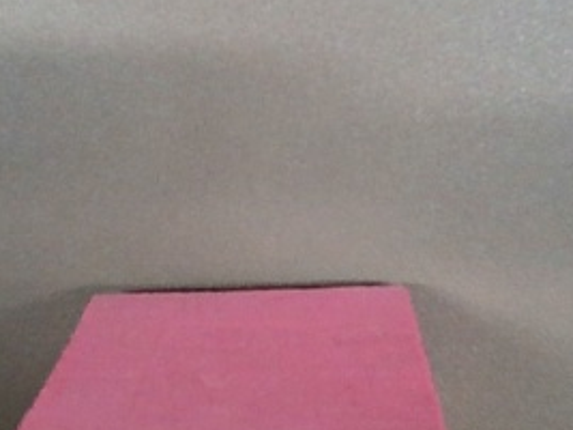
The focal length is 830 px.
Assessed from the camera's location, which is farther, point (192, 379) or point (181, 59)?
point (181, 59)

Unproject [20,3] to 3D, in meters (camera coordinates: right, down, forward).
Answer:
(-0.050, -0.039, 0.156)

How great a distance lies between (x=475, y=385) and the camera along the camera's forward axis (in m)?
0.167

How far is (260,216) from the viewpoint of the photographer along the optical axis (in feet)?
0.530

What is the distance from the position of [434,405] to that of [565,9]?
7.9 centimetres

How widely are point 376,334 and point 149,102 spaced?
0.201ft

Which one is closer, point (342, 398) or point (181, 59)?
point (342, 398)

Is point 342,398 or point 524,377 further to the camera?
point 524,377

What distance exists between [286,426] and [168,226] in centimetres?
6.0

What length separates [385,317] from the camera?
146 millimetres

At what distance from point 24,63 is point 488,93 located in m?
0.088

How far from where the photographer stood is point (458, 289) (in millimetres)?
163

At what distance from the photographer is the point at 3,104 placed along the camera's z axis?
0.524ft

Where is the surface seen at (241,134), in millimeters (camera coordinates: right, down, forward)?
(-8, -15, 158)

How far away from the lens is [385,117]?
0.156m

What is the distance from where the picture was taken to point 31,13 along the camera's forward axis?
0.511 feet

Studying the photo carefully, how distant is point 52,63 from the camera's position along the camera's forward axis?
15.8 cm

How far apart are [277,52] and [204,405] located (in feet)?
0.223

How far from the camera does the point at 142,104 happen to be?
0.158 meters

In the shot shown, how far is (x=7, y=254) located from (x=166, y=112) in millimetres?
43

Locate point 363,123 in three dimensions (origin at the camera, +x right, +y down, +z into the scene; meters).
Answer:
(0.015, -0.017, 0.157)
